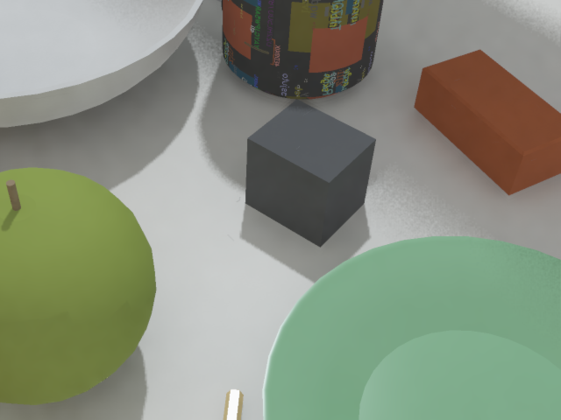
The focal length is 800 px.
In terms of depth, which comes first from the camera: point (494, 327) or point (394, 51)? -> point (494, 327)
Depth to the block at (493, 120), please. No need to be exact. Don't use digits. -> thirty-five centimetres
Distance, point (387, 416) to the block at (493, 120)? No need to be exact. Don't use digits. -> fifteen centimetres
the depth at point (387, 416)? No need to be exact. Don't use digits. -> twenty-seven centimetres
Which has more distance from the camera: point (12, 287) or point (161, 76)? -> point (161, 76)
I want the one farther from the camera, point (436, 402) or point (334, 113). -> point (334, 113)
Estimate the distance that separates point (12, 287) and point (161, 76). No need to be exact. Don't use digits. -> twenty centimetres
